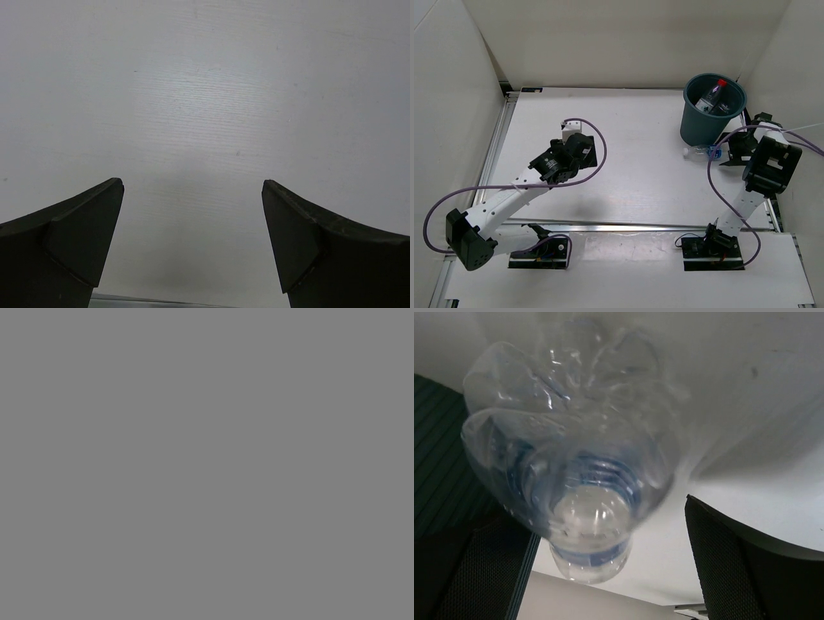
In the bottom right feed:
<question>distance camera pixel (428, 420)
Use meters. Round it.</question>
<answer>about 0.12 meters</answer>
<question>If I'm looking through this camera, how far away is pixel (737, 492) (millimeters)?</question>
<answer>about 155 millimeters</answer>
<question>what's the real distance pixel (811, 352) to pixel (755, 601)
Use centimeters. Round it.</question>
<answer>about 8 centimeters</answer>
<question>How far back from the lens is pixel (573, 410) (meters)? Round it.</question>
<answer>about 0.11 meters</answer>
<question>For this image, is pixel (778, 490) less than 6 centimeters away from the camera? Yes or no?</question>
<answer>no</answer>
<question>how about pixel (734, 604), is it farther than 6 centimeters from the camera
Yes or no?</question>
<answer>yes</answer>
